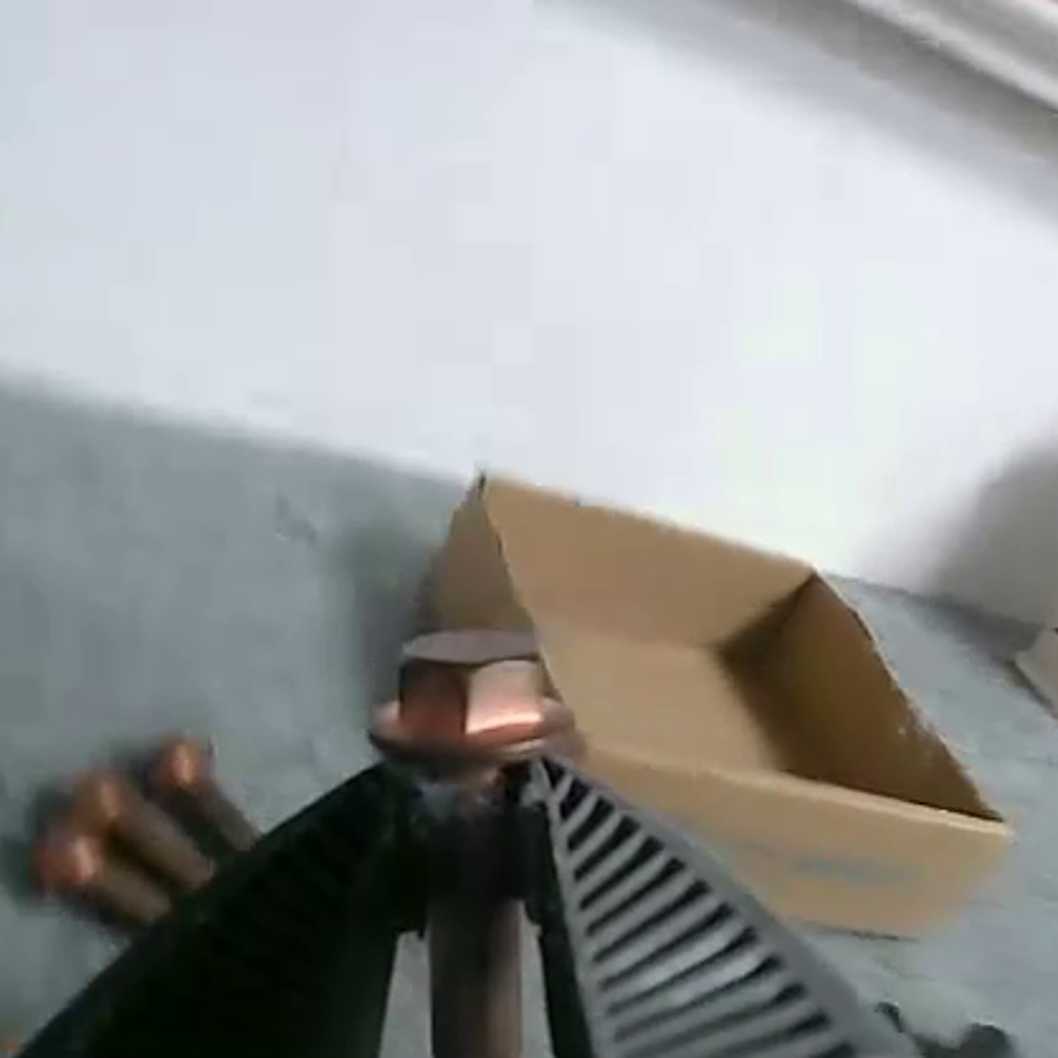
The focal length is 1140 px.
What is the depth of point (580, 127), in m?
0.47
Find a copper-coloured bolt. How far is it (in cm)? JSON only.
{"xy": [107, 808], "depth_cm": 28.6}
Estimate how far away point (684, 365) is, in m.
0.54
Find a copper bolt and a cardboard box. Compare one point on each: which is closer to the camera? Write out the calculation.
Copper bolt: pixel (180, 773), depth ≈ 30.7 cm
Cardboard box: pixel (732, 694), depth ≈ 46.8 cm
Compare the depths: 30.7 < 46.8
Closer to the camera: copper bolt
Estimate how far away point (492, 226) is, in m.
0.48
